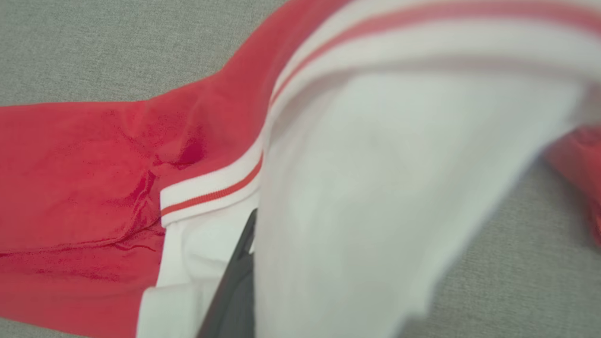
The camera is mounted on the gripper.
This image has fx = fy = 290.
Could you figure out which of the point at [231, 31] and the point at [92, 221] is farther away?
Answer:
The point at [231, 31], I'd say.
Depth to the point at [32, 152], please.
Answer:
Approximately 164 mm.
How far off is the point at [552, 253] from whoever took this picture?
Answer:
Roughly 159 mm from the viewpoint.
The point at [69, 76] — depth?
Answer:
Roughly 184 mm.
is the point at [84, 95] closer than 430 mm to the camera
Write 1 for yes and 0 for no.
Answer:
1
